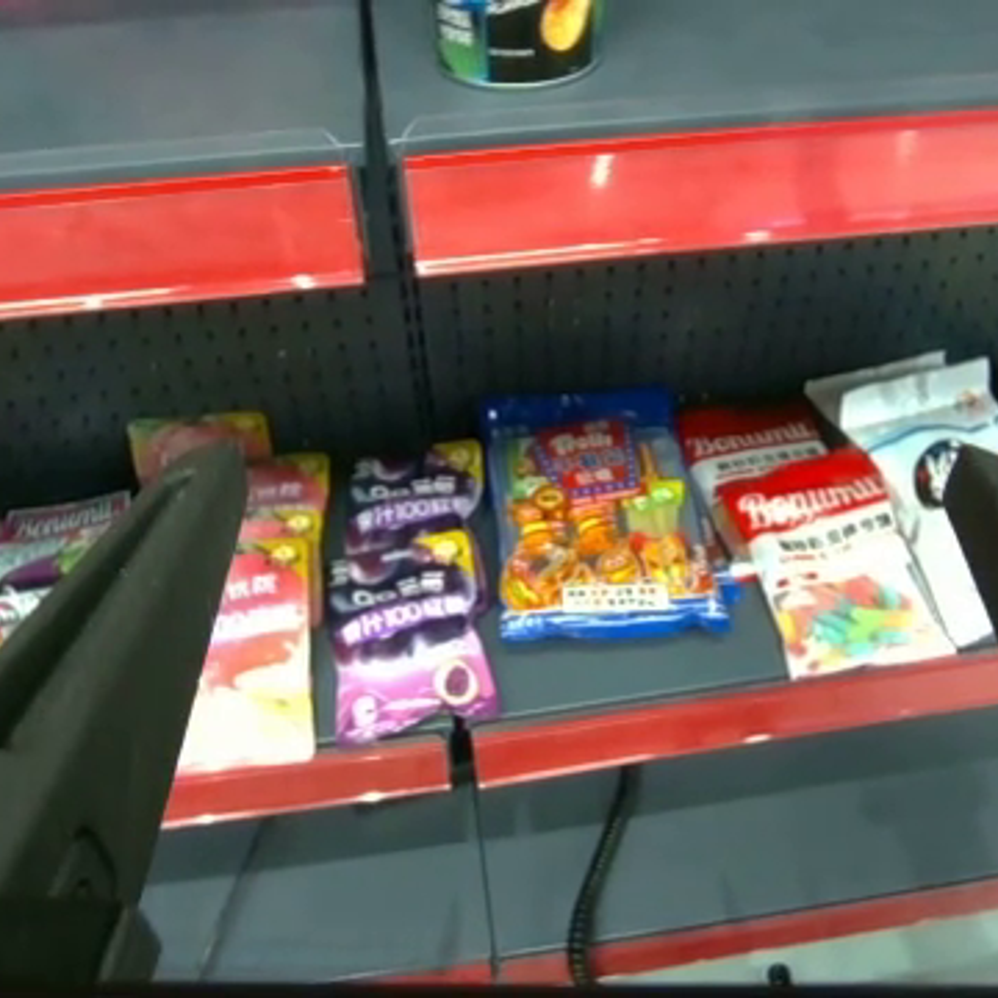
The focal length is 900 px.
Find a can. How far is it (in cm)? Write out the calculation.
Position in the image: (514, 42)
Endpoints: (439, 44), (597, 44)
Size in pixels = 597 - 439 = 158 px
Physical size ≈ 6.0 cm
Depth = focal length * physical size / size in pixels = 900 * 6.0 / 158 = 34.2 cm
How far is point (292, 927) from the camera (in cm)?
89.5
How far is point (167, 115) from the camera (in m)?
0.316
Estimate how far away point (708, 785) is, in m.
1.007
